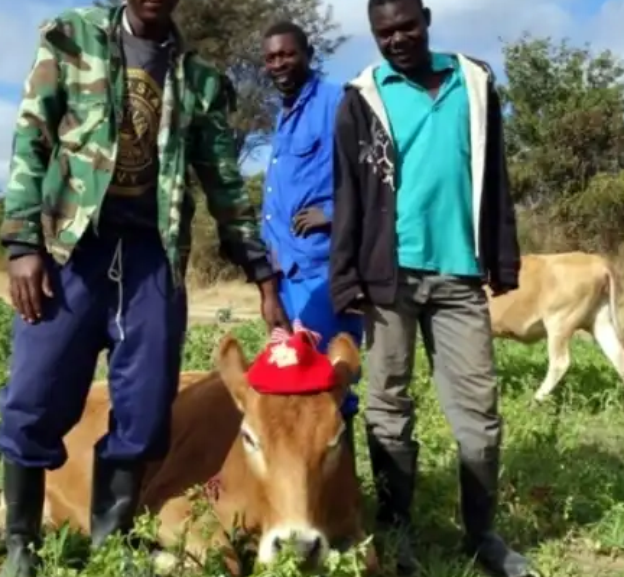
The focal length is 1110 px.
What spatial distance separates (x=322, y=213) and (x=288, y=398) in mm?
1207

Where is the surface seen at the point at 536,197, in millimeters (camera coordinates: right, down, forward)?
(4916, -1992, 24307)

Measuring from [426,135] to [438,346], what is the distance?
0.82 meters

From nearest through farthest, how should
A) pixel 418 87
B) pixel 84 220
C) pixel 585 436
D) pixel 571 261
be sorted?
1. pixel 84 220
2. pixel 418 87
3. pixel 585 436
4. pixel 571 261

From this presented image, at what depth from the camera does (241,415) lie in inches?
167

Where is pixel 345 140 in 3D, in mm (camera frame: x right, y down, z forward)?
(132, -572, 4304)

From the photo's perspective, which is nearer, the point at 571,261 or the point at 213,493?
the point at 213,493

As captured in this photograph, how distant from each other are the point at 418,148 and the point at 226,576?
5.72ft

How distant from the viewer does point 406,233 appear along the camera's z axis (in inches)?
168

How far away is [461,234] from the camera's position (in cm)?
425

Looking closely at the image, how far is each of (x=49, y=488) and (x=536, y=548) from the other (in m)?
2.04

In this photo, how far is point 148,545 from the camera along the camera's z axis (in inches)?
156

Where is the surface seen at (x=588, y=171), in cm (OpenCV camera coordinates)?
(603, -255, 2419)

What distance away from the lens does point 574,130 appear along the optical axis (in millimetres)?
23974

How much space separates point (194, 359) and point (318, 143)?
14.7ft

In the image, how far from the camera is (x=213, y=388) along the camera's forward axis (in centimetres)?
458

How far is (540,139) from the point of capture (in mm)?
24410

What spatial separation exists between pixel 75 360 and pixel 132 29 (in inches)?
43.7

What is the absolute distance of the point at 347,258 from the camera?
425 centimetres

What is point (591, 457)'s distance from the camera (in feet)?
19.6

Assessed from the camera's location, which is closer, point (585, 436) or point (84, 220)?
point (84, 220)

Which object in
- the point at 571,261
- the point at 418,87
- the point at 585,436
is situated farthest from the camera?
the point at 571,261

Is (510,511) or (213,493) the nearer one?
(213,493)
